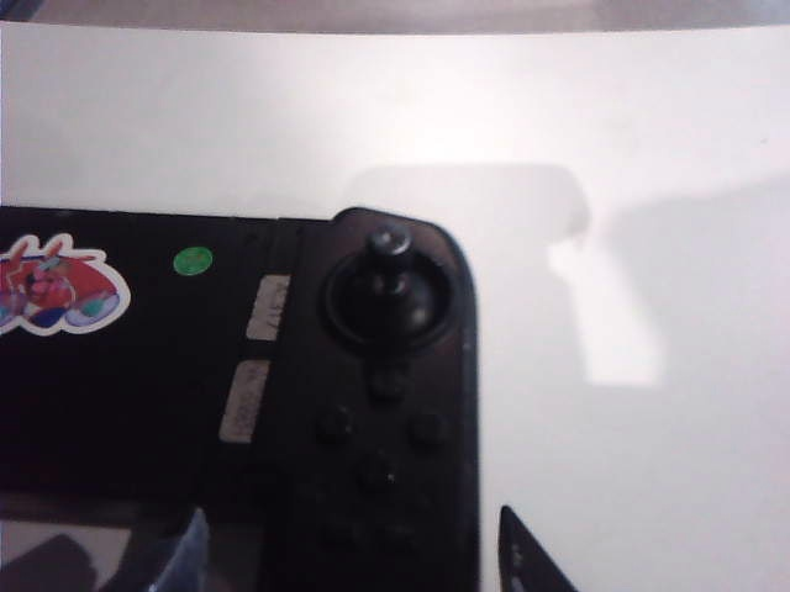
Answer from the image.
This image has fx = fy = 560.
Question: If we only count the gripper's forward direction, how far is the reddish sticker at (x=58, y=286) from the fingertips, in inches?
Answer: approximately 2.3 inches

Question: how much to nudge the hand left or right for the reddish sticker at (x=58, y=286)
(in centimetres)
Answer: left: 7.9 centimetres

